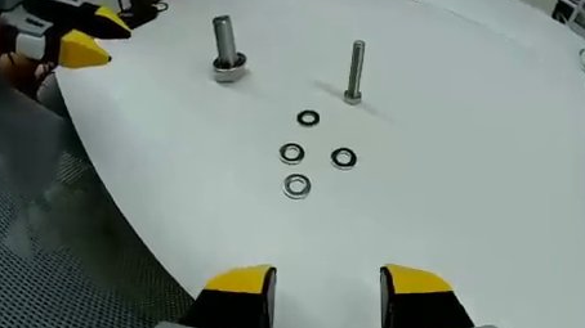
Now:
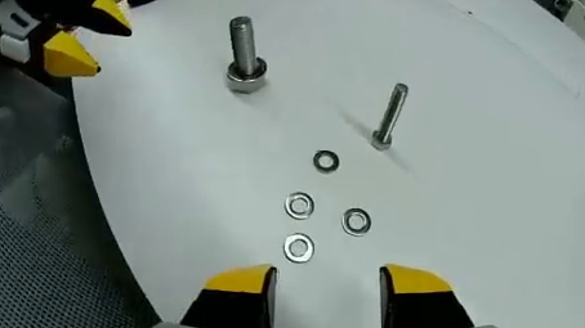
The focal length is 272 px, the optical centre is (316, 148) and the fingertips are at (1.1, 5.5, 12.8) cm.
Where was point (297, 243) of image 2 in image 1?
[294, 183]
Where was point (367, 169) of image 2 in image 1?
[345, 119]
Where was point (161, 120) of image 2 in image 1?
[157, 112]
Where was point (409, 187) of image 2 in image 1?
[384, 128]
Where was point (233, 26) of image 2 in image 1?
[216, 23]
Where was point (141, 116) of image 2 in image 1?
[138, 112]
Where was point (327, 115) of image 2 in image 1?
[303, 86]
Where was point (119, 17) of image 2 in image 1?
[120, 23]
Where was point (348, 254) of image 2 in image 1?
[340, 185]
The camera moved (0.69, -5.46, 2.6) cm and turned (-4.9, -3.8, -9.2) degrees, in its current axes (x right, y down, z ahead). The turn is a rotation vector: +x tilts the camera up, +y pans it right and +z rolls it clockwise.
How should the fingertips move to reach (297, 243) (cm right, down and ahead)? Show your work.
In image 1: (294, 183)
Lens distortion: small
With the camera's turn undone = (294, 183) rotated by (4.9, 3.8, 9.2) degrees = (309, 157)
Shift in y = 157 - 243 = -86 px
Pixels from centre = 157 - 148 = 9 px
Depth = (focal length * move down - pixels from centre * move ahead) / shift = (272 * (-5.46) - 9 * 2.6) / (-86) = (-1485.12 - 23.4) / (-86) = -1508.52 / (-86) = 17.5 cm
Right of the camera ≈ -1.3 cm
Down from the camera ≈ 6.4 cm
Offset = (right, down, depth) - fingertips = (-1.3, 6.4, 17.5) - (1.1, 5.5, 12.8) = (-2.4, 0.9, 4.7) cm
Would the fingertips close on that exact spot? no
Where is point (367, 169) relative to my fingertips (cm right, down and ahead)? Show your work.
In image 1: (345, 119)
Lens distortion: small
With the camera's turn undone = (345, 119) rotated by (4.9, 3.8, 9.2) degrees = (370, 102)
Shift in y = 102 - 169 = -67 px
Pixels from centre = 102 - 148 = -46 px
Depth = (focal length * move down - pixels from centre * move ahead) / shift = (272 * (-5.46) - (-46) * 2.6) / (-67) = (-1485.12 - (-119.6)) / (-67) = -1365.52 / (-67) = 20.4 cm
Right of the camera = (x - centre x) * depth / focal length = (367 - 316) * 20.4 / 272 = 3.8 cm
Down from the camera = (y - centre y) * depth / focal length = (169 - 148) * 20.4 / 272 = 1.6 cm
Offset = (right, down, depth) - fingertips = (3.8, 1.6, 20.4) - (1.1, 5.5, 12.8) = (2.7, -3.9, 7.6) cm
Would the fingertips close on that exact spot? no
